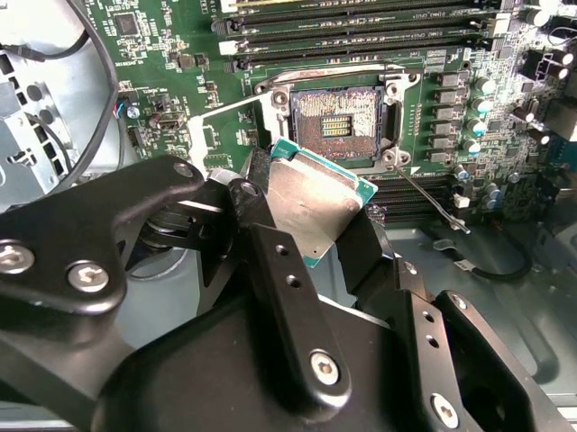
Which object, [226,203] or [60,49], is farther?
[60,49]

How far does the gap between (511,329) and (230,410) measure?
0.211 m

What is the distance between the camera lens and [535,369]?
7.41 inches

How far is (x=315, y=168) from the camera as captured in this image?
140 millimetres

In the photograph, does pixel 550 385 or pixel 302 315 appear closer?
pixel 302 315

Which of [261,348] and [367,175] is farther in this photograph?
[367,175]

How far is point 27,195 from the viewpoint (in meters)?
0.179

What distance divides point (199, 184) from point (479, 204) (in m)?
0.240

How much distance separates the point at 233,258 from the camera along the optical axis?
3.87 inches

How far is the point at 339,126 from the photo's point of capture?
23.7 cm

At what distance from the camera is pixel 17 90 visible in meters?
0.229

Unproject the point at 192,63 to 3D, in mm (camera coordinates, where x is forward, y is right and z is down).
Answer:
(218, -58, -93)

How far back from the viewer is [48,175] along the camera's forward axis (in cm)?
18.0

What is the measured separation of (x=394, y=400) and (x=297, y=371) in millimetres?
25

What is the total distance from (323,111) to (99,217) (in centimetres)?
18.1

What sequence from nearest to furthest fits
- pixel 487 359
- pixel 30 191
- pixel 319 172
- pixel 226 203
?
1. pixel 487 359
2. pixel 226 203
3. pixel 319 172
4. pixel 30 191

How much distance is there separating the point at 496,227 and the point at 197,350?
0.278 metres

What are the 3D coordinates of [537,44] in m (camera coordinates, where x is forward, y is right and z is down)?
(0.208, 0.147, -0.100)

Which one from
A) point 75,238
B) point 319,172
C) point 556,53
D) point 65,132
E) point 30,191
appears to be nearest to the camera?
point 75,238

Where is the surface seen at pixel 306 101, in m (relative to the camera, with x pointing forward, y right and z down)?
(0.227, 0.012, -0.072)

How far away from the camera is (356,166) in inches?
10.06

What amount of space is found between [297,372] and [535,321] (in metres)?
0.213

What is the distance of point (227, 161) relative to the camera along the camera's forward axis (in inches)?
10.11
